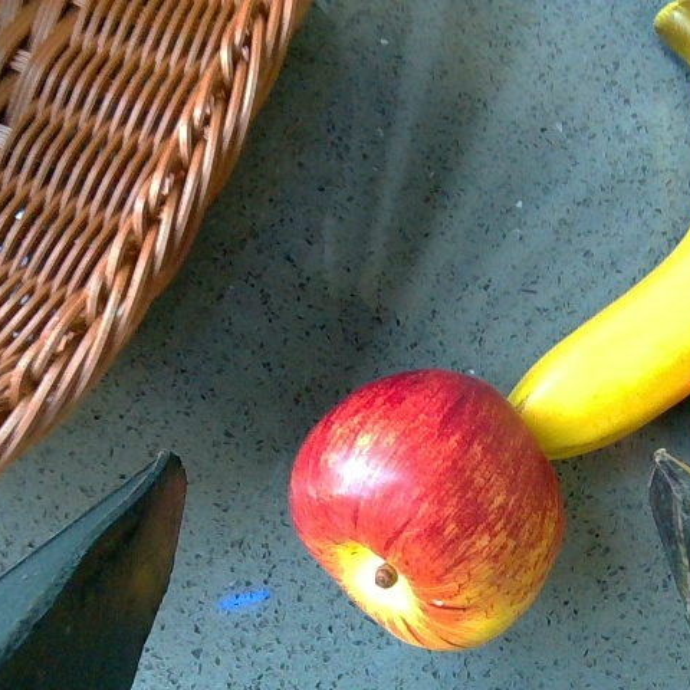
Given the basket and the apple near x=426, y=499, the farther one from the lens is the basket.
Width-wise, the apple near x=426, y=499 comes in at 6.9 cm.
